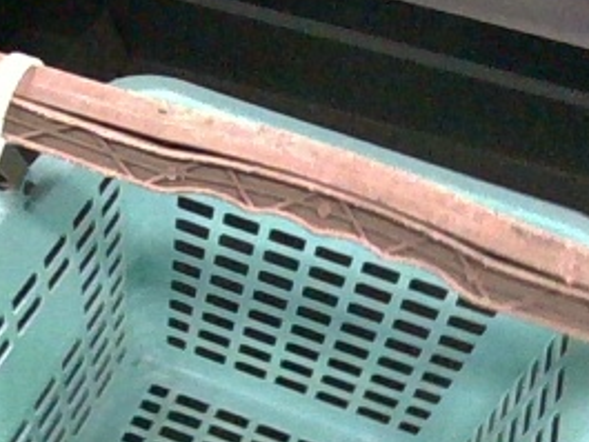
### Which one's nearer, the surface at (425, 374) or the surface at (50, 303)?
surface at (50, 303)

### What's the range from the camera to the surface at (565, 276) in inches?
9.8

### From where this photo was taken, how far away is the surface at (1, 7) in inches?
31.2

### Depth reading at the surface at (507, 367) in inches?
19.8

### Along the viewing direction, how far away is the surface at (232, 287) in inches?
20.9

